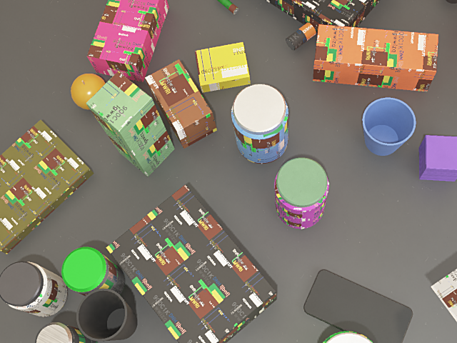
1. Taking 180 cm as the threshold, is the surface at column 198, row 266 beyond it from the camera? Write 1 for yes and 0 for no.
0
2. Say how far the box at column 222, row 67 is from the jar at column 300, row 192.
31.2 cm
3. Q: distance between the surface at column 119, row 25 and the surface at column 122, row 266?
43.8 cm
